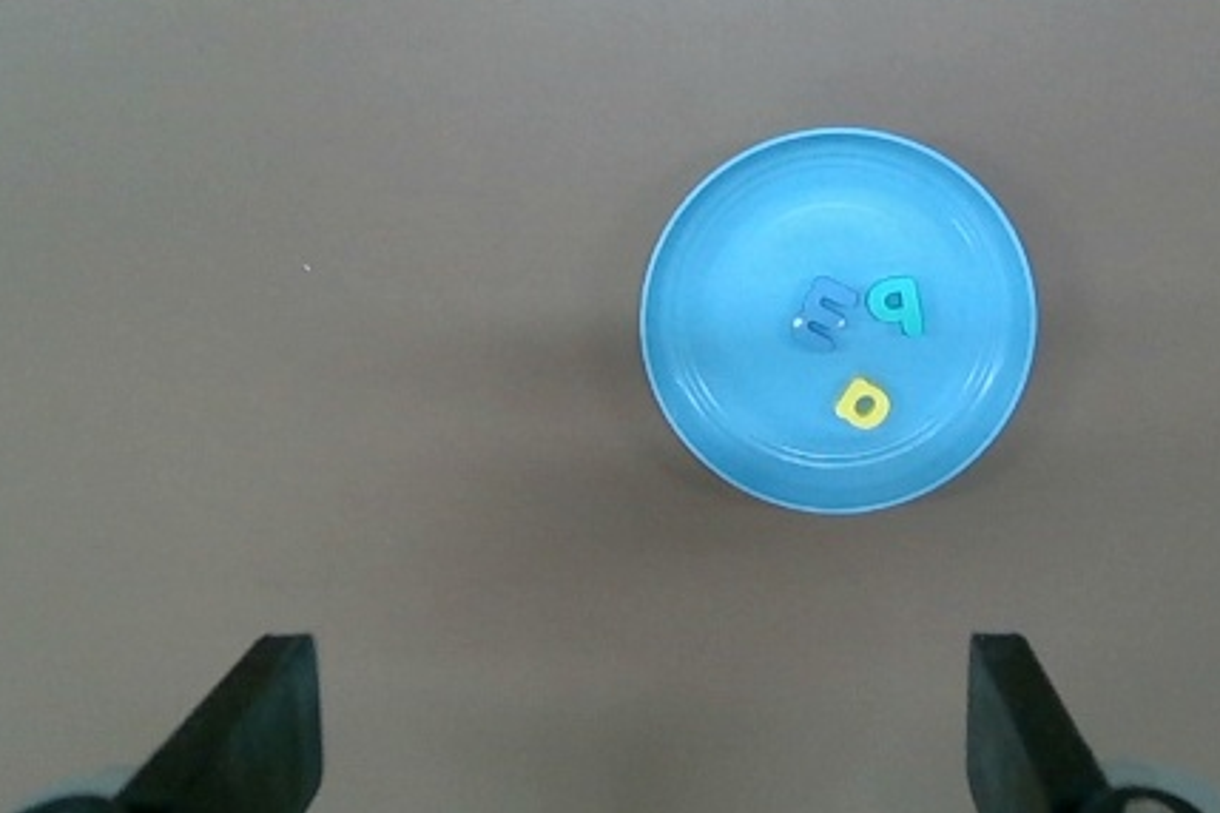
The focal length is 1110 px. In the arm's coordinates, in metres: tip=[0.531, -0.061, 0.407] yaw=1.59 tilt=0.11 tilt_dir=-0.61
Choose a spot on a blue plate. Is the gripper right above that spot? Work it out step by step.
Blue plate: at (837, 322)
Where the gripper would land: (746, 225)
Offset right in the image ~ 0.046 m
Offset up in the image ~ -0.050 m
Image right, in the arm's axes = (cos(yaw), sin(yaw)) = (cos(1.59), sin(1.59)) = (-0.019, 1.000)
Image up, in the arm's axes = (-sin(yaw), cos(yaw)) = (-1.000, -0.019)
Move = offset right * image right + offset up * image up = 0.046 * (-0.019, 1.000) + (-0.050) * (-1.000, -0.019) = (0.049, 0.047) m
New position = tip + move = (0.531, -0.061) + (0.049, 0.047) = (0.580, -0.014) m
Distance to move = sqrt(0.049**2 + 0.047**2) = 0.068 m
Lined up (within 0.02 m)? 0.068 >= 0.02, so no
